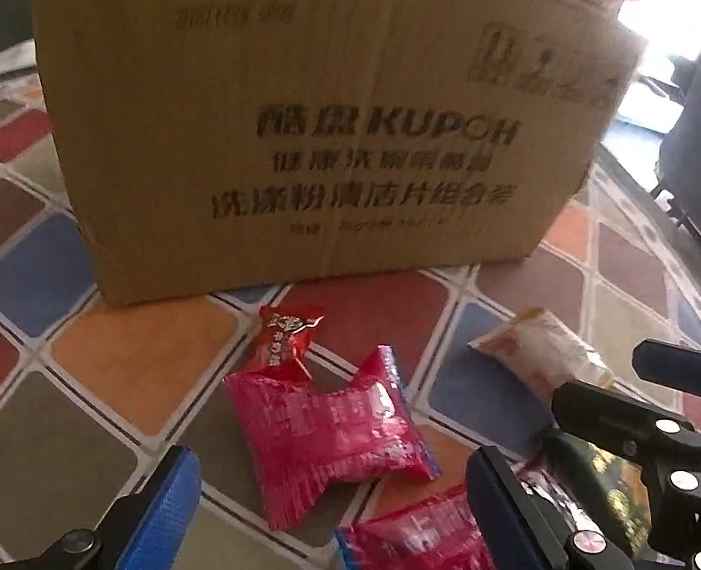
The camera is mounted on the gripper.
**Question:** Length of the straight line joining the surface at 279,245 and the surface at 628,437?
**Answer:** That's roughly 0.147 m.

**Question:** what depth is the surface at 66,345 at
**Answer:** I'd say 0.169 m.

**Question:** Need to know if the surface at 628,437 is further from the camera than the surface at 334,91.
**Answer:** No.

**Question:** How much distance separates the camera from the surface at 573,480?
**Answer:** The depth is 0.161 m.

